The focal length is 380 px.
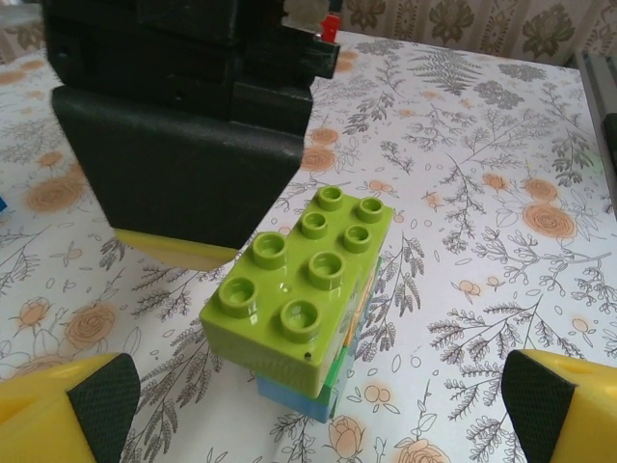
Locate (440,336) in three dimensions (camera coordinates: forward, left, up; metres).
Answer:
(0.224, -0.077, -0.062)

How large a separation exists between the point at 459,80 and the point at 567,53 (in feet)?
0.733

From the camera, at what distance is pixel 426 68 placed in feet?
1.644

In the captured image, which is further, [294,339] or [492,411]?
[492,411]

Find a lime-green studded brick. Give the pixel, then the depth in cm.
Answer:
(307, 286), 10.5 cm

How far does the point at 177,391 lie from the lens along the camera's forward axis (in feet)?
0.649

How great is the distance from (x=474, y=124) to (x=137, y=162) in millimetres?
388

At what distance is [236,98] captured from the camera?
0.296 feet

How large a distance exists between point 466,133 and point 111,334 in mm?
363

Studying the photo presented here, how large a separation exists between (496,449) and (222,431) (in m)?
0.135

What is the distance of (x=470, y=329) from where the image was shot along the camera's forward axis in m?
0.228

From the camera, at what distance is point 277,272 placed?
0.107 m

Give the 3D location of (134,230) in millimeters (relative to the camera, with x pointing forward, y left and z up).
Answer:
(103, 49, 1)

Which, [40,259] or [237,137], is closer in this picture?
[237,137]

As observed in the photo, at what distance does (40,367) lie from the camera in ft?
0.668

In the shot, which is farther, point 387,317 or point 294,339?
point 387,317

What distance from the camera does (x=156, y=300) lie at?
23.7 cm

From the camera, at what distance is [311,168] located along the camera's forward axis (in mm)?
338
